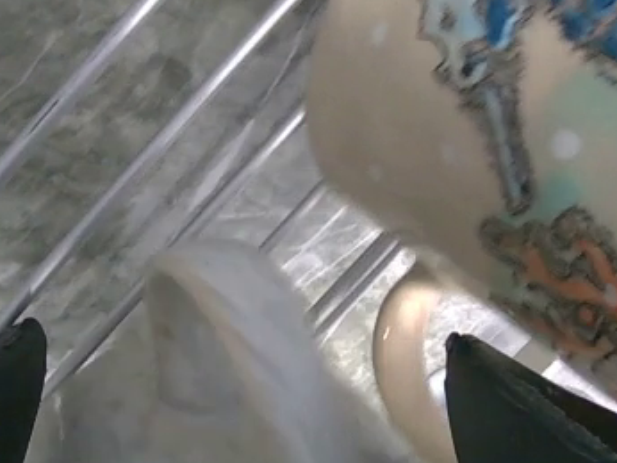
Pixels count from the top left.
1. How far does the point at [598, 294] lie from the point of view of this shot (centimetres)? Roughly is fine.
10 centimetres, roughly.
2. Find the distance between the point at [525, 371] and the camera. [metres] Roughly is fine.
The camera is 0.12 metres from the point at [525, 371].
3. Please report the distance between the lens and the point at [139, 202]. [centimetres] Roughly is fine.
I'd estimate 20 centimetres.
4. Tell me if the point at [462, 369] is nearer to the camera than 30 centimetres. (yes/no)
Yes.
